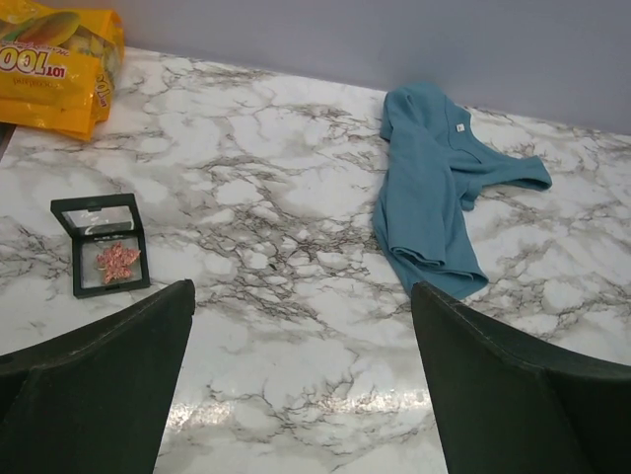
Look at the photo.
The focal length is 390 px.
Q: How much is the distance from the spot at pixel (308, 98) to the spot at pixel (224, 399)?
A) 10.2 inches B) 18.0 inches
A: B
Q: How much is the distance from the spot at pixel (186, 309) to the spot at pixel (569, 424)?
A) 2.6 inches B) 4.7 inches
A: B
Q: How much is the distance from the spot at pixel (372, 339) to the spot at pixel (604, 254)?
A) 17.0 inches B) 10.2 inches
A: A
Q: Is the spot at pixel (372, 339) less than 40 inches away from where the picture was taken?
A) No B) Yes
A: B
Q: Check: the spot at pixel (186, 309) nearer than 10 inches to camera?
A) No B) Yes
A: B
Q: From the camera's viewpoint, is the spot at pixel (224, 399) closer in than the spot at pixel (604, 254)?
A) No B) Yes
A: B
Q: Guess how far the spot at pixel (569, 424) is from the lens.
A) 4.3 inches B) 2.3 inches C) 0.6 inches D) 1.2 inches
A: B
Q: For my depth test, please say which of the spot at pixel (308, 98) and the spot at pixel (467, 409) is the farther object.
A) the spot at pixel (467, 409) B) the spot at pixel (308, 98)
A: B
